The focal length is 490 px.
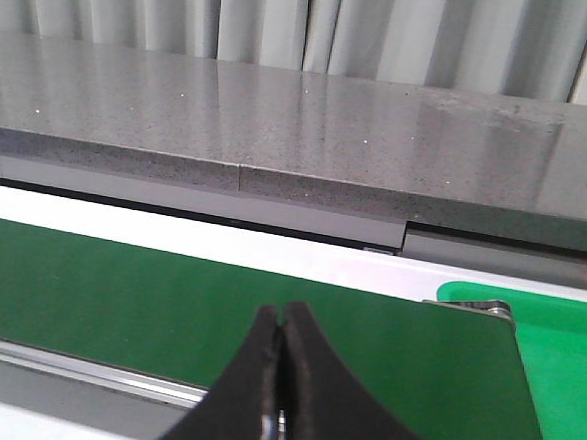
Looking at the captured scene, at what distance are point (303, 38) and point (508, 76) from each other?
1.552 ft

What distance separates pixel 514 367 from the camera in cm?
38.8

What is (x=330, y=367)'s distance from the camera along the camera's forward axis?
84 mm

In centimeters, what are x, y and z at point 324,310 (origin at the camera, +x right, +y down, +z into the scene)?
(2.7, 7.8, 42.5)

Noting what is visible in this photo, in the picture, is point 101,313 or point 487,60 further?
point 487,60

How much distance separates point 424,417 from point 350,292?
137 millimetres

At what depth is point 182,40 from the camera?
1239 mm

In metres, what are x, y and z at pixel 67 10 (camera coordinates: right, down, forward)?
(-0.594, -0.551, 1.273)

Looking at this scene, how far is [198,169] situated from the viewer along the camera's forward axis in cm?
64.0

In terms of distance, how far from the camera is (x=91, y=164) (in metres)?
0.670

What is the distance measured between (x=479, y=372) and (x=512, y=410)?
0.036 meters

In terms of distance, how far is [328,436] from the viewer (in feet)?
0.212

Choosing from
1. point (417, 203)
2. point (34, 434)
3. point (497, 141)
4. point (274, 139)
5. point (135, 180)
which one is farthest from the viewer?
point (497, 141)

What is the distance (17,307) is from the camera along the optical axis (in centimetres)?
39.6

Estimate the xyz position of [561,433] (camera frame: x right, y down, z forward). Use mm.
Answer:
(222, 177, 420)

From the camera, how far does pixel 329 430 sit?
66 mm

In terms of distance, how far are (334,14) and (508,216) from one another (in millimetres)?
717

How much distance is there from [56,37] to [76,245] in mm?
1025

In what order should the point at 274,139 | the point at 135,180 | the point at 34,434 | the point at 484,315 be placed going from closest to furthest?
the point at 34,434, the point at 484,315, the point at 135,180, the point at 274,139

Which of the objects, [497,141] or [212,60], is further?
[212,60]

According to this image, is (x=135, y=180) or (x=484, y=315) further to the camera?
(x=135, y=180)

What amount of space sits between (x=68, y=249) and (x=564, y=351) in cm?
50.4

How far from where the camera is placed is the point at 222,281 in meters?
0.448
